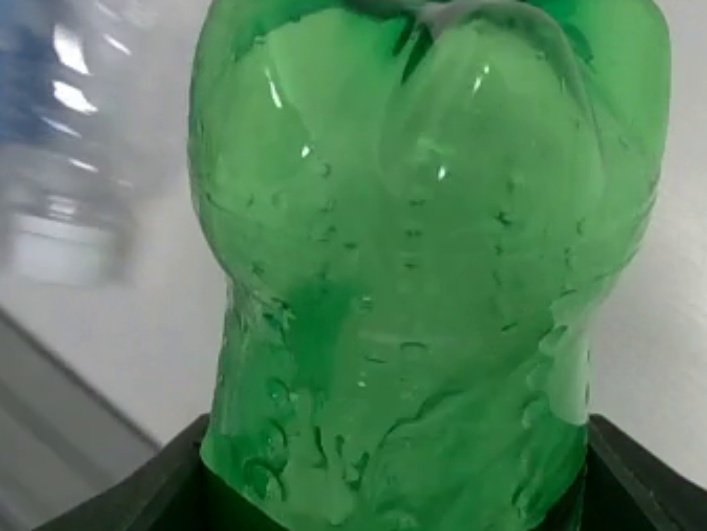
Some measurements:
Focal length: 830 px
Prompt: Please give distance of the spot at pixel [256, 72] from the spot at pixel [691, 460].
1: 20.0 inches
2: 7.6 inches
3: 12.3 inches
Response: 2

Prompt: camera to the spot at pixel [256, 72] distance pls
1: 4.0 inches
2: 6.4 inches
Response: 1

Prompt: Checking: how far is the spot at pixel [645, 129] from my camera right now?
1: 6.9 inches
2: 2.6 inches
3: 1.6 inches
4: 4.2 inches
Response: 4

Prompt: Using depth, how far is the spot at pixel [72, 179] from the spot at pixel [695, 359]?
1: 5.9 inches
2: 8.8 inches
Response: 2

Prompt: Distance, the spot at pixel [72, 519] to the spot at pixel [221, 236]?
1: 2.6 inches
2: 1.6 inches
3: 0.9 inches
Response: 2

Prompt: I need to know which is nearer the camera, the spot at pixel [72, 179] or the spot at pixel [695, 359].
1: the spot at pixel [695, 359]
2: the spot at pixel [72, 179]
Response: 1

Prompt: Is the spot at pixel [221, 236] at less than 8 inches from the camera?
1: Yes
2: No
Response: 1

